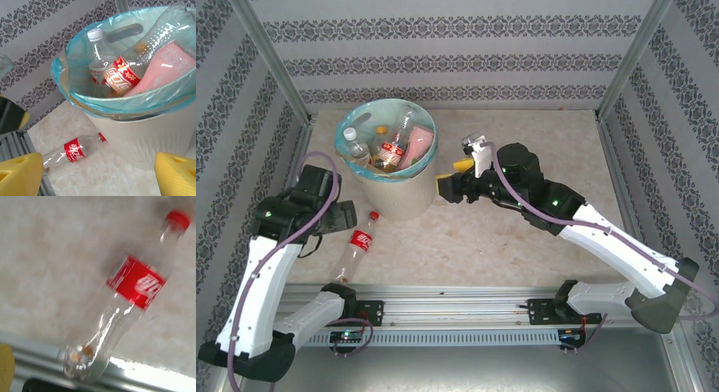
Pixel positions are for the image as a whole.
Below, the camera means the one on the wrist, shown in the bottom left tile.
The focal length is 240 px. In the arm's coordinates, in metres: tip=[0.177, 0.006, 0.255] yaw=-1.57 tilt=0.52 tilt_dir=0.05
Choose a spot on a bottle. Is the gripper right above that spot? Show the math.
Bottle: pixel (129, 296)
Going straight down, the gripper lands at: (115, 309)
Offset right in the image ≈ 0.016 m
Offset up in the image ≈ 0.016 m
Image right, in the arm's axes = (cos(yaw), sin(yaw)) = (cos(-1.57), sin(-1.57)) = (0.001, -1.000)
Image up, in the arm's axes = (-sin(yaw), cos(yaw)) = (1.000, 0.001)
Move = offset right × image right + offset up × image up = 0.016 × (0.001, -1.000) + 0.016 × (1.000, 0.001) = (0.016, -0.016) m
New position = tip + move = (0.177, 0.006) + (0.016, -0.016) = (0.193, -0.010) m
Length of the move = √(0.016² + (-0.016)²) = 0.023 m
Lined up (within 0.02 m)? 0.023 ≥ 0.02, so no
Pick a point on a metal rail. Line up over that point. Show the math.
Metal rail: pixel (175, 383)
Going straight down, the gripper lands at: (115, 309)
Offset right in the image ≈ 0.083 m
Offset up in the image ≈ -0.106 m
Image right, in the arm's axes = (cos(yaw), sin(yaw)) = (cos(-1.57), sin(-1.57)) = (0.001, -1.000)
Image up, in the arm's axes = (-sin(yaw), cos(yaw)) = (1.000, 0.001)
Move = offset right × image right + offset up × image up = 0.083 × (0.001, -1.000) + (-0.106) × (1.000, 0.001) = (-0.106, -0.083) m
New position = tip + move = (0.177, 0.006) + (-0.106, -0.083) = (0.071, -0.077) m
Length of the move = √((-0.106)² + (-0.083)²) = 0.135 m
Lined up to begin with (within 0.02 m)? 0.135 ≥ 0.02, so no
